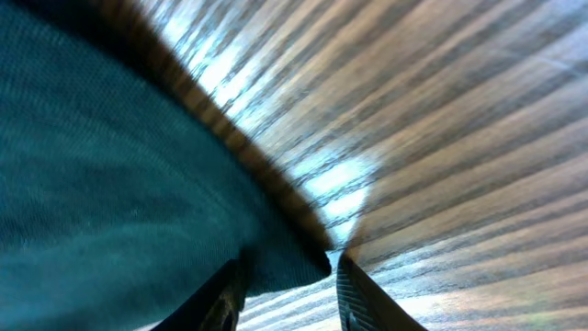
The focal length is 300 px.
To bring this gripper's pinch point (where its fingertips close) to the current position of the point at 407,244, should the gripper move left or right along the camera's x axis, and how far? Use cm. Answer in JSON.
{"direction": "right", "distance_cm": 3.3}

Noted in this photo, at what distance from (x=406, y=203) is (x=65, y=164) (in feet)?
0.31

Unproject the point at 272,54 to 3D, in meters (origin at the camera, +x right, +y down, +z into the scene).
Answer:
(-0.004, -0.022, 0.060)

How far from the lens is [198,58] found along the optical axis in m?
0.07

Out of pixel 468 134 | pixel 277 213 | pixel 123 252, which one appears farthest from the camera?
pixel 123 252

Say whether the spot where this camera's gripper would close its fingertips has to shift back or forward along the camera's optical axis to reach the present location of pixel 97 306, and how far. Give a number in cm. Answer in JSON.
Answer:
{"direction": "forward", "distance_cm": 3.8}

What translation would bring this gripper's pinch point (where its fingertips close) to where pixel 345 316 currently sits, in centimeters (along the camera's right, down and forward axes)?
(1.6, 0.9, -0.9)

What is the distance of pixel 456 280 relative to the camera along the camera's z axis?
3.44 inches

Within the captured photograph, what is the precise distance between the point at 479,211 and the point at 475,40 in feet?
0.13

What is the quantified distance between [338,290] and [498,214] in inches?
2.05

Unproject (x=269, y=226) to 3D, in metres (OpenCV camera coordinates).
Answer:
(-0.006, 0.017, 0.084)

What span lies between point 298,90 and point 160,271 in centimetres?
8.8

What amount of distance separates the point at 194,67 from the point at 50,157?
0.169ft

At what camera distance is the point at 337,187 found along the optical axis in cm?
7.7

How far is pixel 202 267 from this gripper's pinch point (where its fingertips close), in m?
0.03

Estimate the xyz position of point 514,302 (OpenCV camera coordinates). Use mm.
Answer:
(66, 41, 87)

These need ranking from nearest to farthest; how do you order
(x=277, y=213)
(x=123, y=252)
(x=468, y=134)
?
(x=468, y=134) < (x=277, y=213) < (x=123, y=252)

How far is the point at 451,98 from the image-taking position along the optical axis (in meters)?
0.06

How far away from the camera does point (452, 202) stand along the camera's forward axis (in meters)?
0.07

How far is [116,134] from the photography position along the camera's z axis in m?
0.07

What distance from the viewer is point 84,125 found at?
74 mm

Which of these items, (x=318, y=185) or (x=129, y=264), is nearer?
(x=318, y=185)

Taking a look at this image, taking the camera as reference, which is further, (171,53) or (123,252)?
(123,252)

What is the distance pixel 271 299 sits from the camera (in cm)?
11.6

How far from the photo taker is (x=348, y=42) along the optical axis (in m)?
0.06

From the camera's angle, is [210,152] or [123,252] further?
[123,252]

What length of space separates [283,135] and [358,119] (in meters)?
0.02
